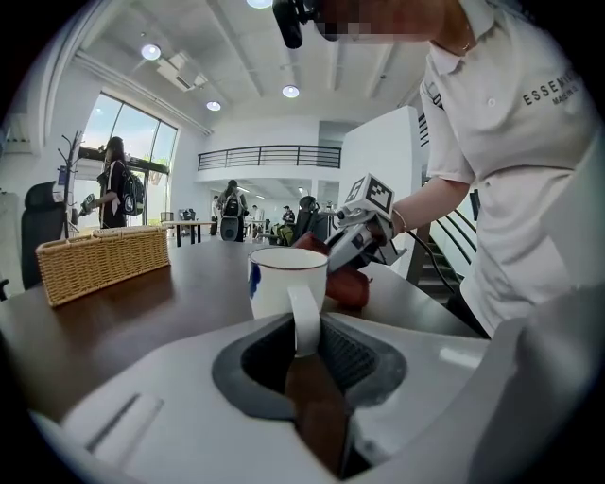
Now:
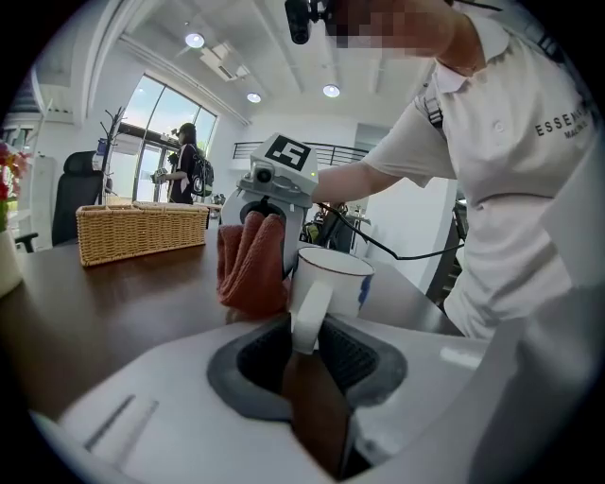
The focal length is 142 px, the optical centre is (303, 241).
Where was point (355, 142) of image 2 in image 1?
[319, 139]
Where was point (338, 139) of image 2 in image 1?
[302, 138]
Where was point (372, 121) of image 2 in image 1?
[333, 117]
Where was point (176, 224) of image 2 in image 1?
[136, 248]
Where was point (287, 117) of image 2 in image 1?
[249, 122]
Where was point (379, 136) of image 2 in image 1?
[342, 131]
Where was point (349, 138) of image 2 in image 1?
[312, 136]
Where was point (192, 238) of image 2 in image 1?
[155, 260]
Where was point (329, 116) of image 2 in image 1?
[290, 117]
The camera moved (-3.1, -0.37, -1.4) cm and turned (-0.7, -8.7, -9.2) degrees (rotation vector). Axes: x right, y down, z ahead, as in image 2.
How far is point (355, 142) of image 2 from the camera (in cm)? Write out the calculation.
Same point in image 1: (319, 139)
Lens distortion: too large to triangulate
Depth by eye: about 435.4 cm
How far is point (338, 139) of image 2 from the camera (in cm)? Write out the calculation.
Same point in image 1: (302, 138)
Lens distortion: too large to triangulate
Depth by eye: about 446.1 cm
